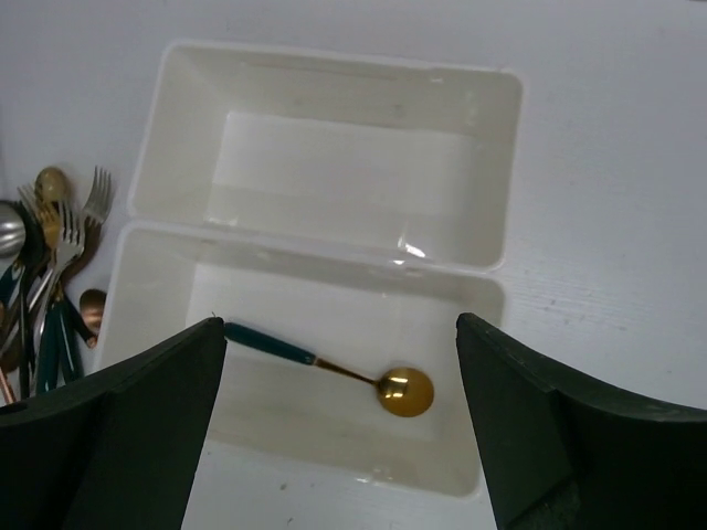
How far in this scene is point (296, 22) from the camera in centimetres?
41.7

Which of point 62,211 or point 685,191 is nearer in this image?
point 685,191

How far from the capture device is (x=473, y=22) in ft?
1.303

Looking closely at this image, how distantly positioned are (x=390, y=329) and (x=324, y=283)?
0.224 ft

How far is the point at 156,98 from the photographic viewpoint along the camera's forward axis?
317 mm

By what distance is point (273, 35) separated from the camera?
418 millimetres

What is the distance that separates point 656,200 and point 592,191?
2.02 inches

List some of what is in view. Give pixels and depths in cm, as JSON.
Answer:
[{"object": "green handle", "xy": [271, 343], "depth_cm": 36.6}]

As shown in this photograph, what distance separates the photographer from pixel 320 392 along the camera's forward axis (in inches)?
14.34

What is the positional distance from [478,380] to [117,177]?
412 millimetres

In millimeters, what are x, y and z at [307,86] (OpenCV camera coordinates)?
(-38, -144, 345)

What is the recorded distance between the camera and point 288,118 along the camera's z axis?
0.400 metres

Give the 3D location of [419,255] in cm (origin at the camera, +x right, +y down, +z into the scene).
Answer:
(5.4, -1.1, 37.2)

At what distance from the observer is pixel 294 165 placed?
1.292 feet

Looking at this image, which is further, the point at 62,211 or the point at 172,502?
the point at 62,211

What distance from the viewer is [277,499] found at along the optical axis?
1.178ft

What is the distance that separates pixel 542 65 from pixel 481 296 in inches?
8.95

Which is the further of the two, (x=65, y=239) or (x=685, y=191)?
(x=65, y=239)
